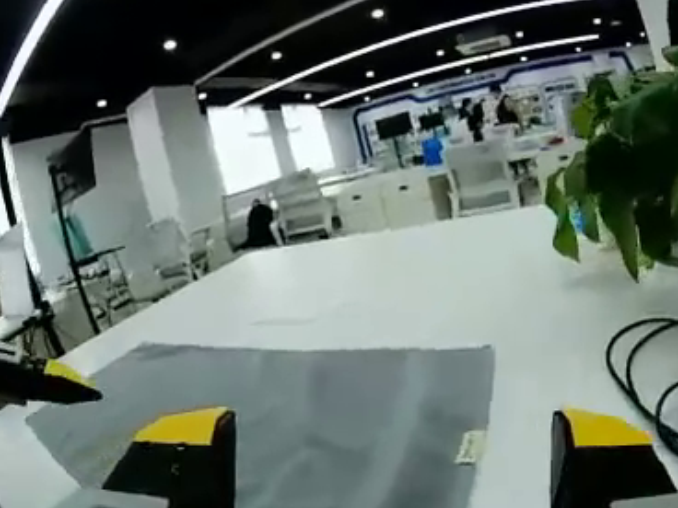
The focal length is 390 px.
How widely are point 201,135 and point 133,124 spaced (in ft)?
3.26

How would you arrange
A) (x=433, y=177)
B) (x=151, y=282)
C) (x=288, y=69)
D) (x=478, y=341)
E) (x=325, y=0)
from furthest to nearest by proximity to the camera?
(x=288, y=69) → (x=325, y=0) → (x=151, y=282) → (x=433, y=177) → (x=478, y=341)

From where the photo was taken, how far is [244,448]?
364mm

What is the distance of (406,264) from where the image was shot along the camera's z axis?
2.688ft

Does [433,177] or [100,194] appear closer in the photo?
[433,177]

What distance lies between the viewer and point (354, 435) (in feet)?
1.13

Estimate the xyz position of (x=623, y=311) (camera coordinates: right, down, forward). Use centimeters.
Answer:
(33.7, 7.4, 37.2)

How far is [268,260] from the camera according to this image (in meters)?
1.27

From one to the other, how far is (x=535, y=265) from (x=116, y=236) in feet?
17.28

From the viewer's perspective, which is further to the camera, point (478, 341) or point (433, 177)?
point (433, 177)

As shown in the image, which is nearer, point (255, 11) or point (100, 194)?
point (255, 11)

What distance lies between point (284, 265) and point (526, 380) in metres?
0.85

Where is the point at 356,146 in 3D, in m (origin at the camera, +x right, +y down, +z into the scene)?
(0.270, -1.756, 6.178)

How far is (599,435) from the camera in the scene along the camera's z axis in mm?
76

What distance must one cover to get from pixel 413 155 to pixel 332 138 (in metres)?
1.33

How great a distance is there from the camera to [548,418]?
278mm

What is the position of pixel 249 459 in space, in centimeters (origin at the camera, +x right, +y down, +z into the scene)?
(-9.3, 20.4, 34.3)

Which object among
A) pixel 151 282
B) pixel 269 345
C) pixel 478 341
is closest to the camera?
pixel 478 341

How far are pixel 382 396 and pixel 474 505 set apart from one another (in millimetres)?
180

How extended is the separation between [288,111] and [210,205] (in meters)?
2.18

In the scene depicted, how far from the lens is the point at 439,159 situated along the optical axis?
11.346 ft

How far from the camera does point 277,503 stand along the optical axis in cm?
27.8

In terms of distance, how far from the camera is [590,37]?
15.299 ft
